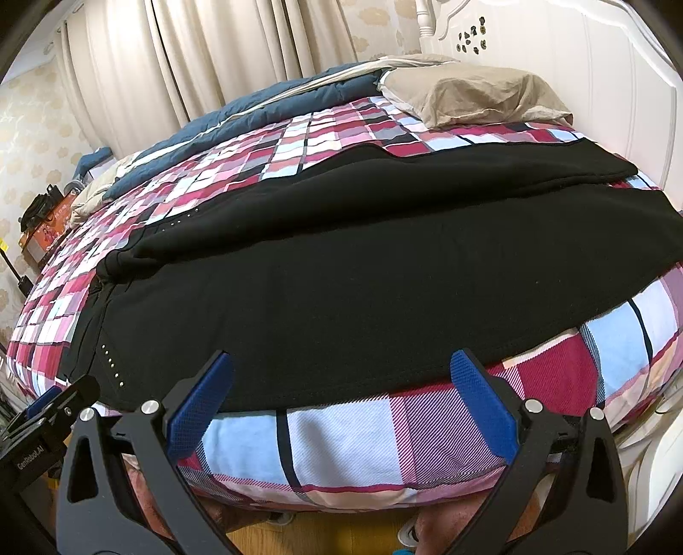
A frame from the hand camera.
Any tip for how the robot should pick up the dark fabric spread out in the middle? pinch an edge and lift gently
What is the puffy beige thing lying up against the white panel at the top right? a pillow
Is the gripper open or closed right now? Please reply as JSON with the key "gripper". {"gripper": "open"}
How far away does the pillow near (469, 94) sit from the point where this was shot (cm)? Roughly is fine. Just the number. 39
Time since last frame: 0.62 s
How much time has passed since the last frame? It has been 0.62 s since the last frame.
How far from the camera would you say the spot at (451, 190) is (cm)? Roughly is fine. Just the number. 23
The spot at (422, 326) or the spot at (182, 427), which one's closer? spot at (182, 427)
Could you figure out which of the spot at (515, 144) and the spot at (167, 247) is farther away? spot at (515, 144)
